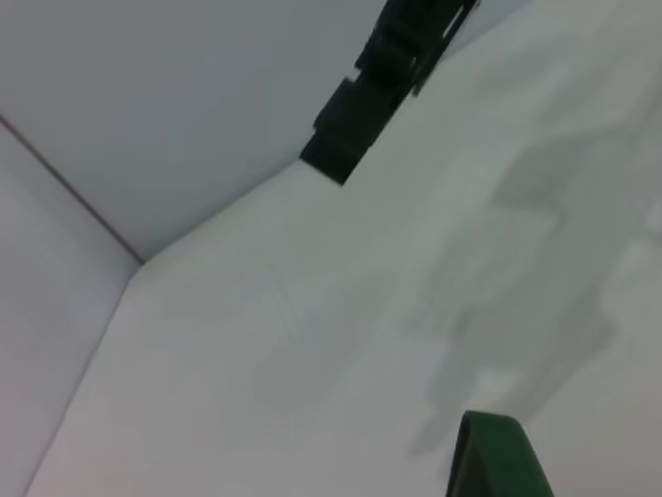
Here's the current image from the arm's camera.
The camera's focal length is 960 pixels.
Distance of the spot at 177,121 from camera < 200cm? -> Yep.
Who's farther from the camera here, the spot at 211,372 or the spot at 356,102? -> The spot at 211,372.
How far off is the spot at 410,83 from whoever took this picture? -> 27.6cm.
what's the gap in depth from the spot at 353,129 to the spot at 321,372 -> 17.6cm.
